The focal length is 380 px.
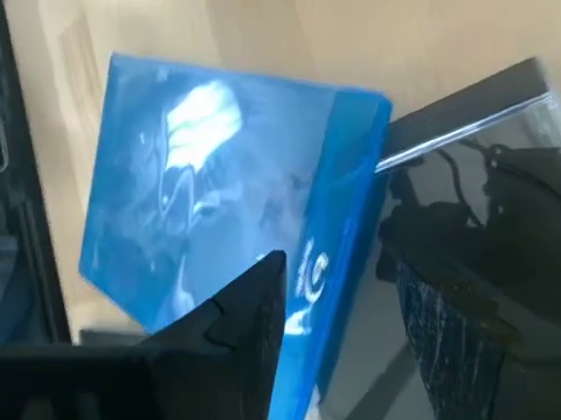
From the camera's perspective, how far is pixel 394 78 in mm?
145

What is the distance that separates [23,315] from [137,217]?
0.515 feet

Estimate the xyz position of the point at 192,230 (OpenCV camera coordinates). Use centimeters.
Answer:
(-4.1, 1.0, 18.4)

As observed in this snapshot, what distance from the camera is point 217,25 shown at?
0.640ft

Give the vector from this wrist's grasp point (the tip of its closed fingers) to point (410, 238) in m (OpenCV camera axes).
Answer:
(0.030, -0.007, 0.032)

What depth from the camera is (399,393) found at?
0.476 feet

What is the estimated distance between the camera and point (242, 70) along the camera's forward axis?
0.187 metres

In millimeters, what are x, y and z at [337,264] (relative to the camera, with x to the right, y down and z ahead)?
(20, 19, 133)

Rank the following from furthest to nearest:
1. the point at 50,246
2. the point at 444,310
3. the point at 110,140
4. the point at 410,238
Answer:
the point at 50,246 > the point at 110,140 > the point at 410,238 > the point at 444,310

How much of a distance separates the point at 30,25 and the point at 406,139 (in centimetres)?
30.6

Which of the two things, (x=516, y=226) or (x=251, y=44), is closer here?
(x=516, y=226)

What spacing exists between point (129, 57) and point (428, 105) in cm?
16.4

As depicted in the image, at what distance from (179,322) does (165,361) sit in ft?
0.104

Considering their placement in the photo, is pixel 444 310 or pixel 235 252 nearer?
pixel 444 310

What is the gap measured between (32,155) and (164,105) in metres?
0.158

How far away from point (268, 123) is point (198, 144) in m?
0.043

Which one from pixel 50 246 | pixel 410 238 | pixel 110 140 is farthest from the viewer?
pixel 50 246

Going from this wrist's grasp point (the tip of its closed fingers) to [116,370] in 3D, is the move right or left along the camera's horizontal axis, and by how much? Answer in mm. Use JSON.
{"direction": "left", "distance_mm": 34}

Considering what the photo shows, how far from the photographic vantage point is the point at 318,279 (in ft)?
0.447

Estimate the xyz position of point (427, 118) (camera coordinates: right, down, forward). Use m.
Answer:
(0.054, -0.034, 0.136)

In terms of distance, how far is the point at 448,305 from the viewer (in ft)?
0.247

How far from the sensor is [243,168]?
0.530 feet

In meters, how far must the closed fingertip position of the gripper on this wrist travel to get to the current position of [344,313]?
0.055

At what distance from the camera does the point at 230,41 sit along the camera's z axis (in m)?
0.191

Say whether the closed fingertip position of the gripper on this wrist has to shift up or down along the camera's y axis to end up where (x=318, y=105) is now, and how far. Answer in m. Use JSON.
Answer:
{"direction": "up", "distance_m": 0.056}

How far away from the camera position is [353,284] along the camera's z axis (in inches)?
6.04

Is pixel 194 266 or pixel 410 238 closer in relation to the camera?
pixel 410 238
